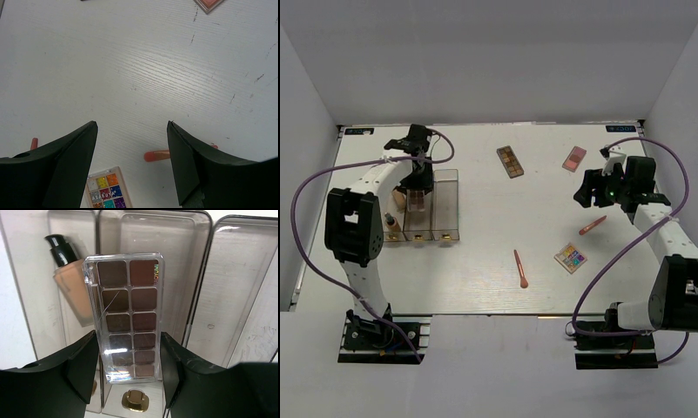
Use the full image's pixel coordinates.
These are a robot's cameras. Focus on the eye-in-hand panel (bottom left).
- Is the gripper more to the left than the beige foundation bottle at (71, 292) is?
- No.
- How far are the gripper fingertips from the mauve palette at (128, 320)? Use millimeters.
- Roughly 22 mm.
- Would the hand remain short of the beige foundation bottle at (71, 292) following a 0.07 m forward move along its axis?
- No.
